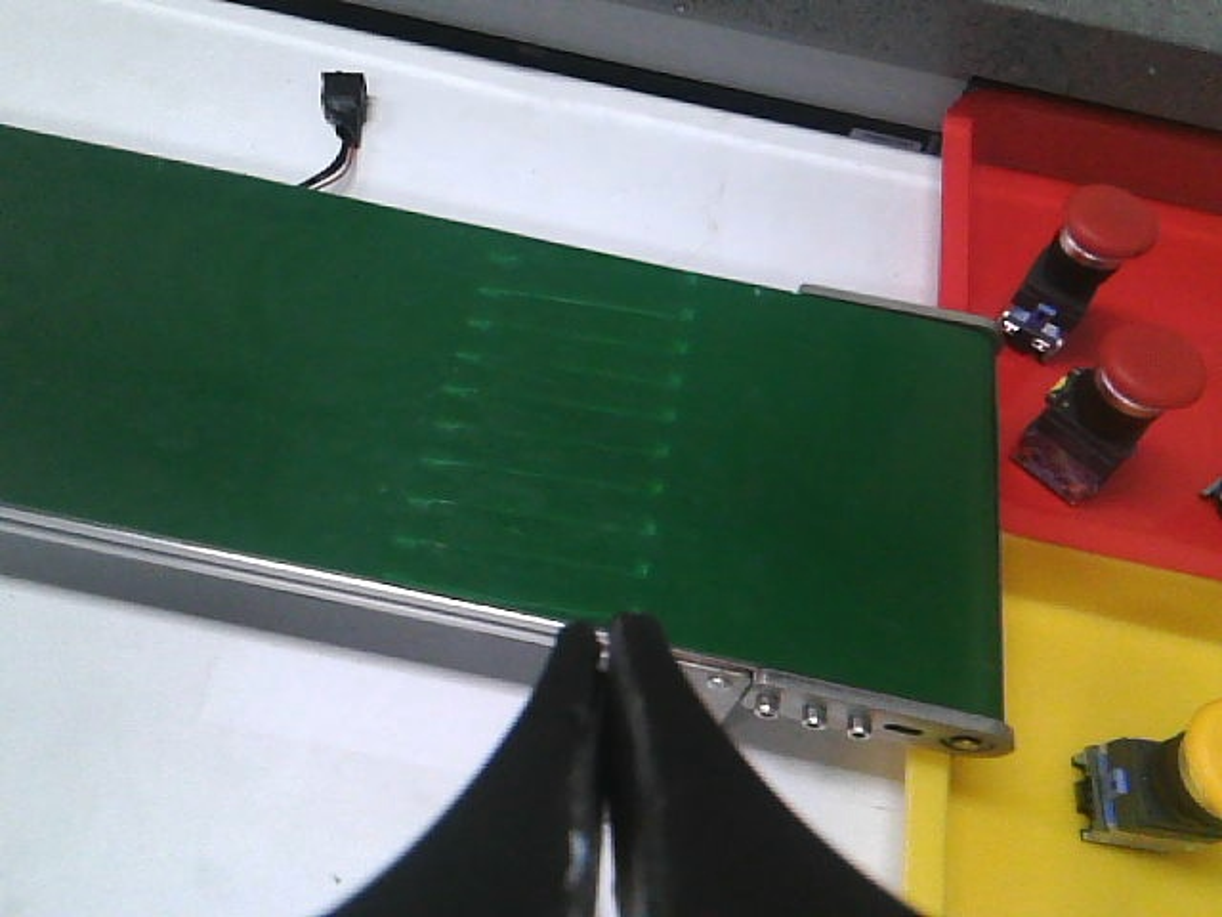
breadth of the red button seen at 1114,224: 3.6 centimeters
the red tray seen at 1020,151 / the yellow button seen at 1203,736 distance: 31.8 centimeters
